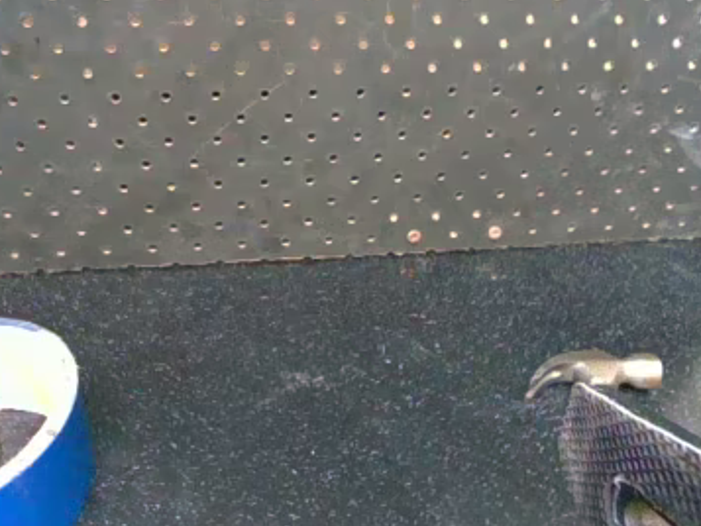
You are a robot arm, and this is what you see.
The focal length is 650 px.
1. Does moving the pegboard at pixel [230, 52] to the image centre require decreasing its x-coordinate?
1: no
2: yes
1: no
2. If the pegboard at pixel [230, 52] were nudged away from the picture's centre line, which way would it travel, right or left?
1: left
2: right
1: left
